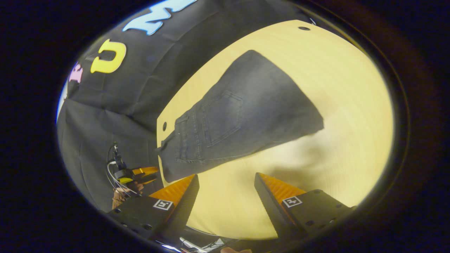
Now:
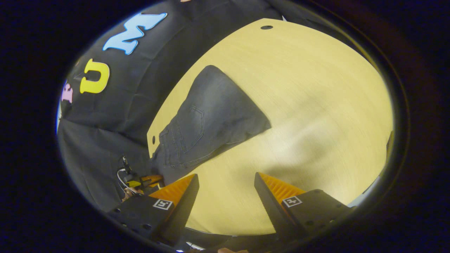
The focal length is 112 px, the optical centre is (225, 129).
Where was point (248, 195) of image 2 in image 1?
hidden
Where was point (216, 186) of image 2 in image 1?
[232, 178]
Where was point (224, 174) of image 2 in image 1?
[246, 163]
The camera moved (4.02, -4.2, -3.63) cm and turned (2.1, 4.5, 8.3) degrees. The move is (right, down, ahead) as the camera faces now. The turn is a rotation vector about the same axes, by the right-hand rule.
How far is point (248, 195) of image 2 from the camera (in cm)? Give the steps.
Same point in image 1: hidden, so can't triangulate
Depth by eye ≈ 19.9 cm
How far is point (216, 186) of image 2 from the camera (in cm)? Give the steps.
Same point in image 1: (232, 178)
Lens distortion: too large to triangulate
Depth by eye ≈ 25.3 cm
